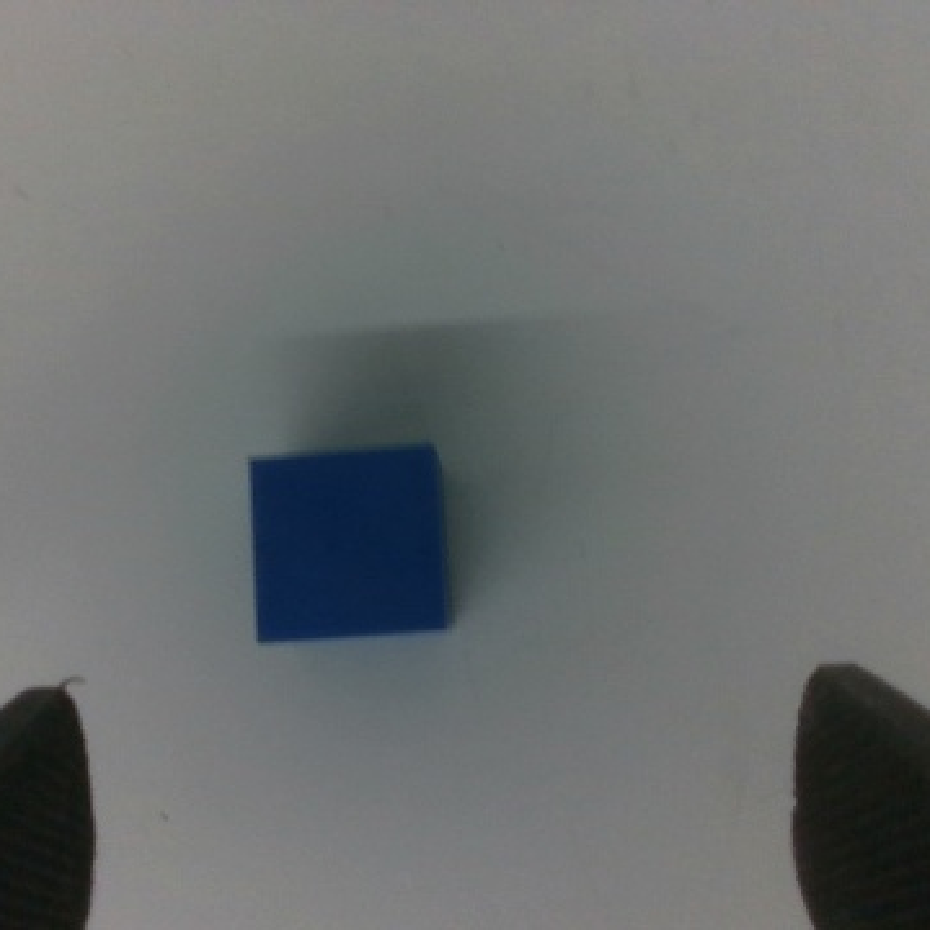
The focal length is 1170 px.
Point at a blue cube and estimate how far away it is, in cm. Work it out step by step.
Location: (344, 505)
Edges: (254, 549), (442, 537)
Size in pixels = √((442 - 254)² + (549 - 537)²) = 188 px
Real size ≈ 4.8 cm
Distance = focal length × real size / size in pixels = 1170 × 4.8 / 188 = 29.9 cm
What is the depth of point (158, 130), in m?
0.369
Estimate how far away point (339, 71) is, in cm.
36.7
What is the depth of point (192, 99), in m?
0.370
